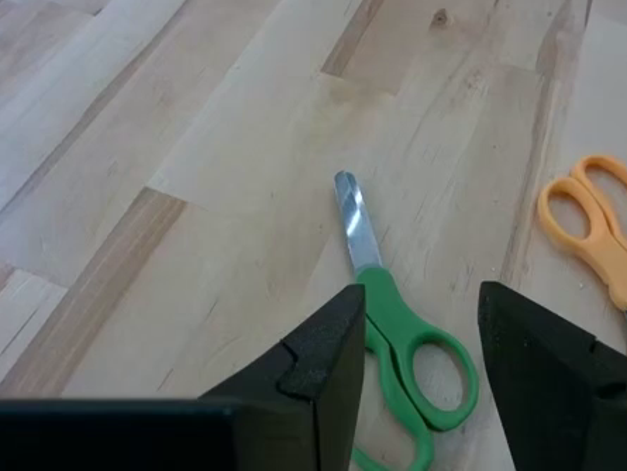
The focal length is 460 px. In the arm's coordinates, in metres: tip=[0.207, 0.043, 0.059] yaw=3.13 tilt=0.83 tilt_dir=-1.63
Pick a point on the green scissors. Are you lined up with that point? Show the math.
Green scissors: pixel (406, 344)
Spot straight below the gripper: (398, 360)
Gap right in the image ~ 0.003 m
Gap up in the image ~ 0.006 m
Image right, in the arm's axes = (cos(yaw), sin(yaw)) = (cos(3.13), sin(3.13)) = (-1.000, 0.012)
Image up, in the arm's axes = (-sin(yaw), cos(yaw)) = (-0.012, -1.000)
Move = gap right * image right + gap up * image up = 0.003 * (-1.000, 0.012) + 0.006 * (-0.012, -1.000) = (-0.003, -0.006) m
New position = tip + move = (0.207, 0.043) + (-0.003, -0.006) = (0.204, 0.037) m
Distance to move = sqrt((-0.003)**2 + (-0.006)**2) = 0.007 m
Lined up (within 0.02 m)? 0.007 < 0.02, so yes
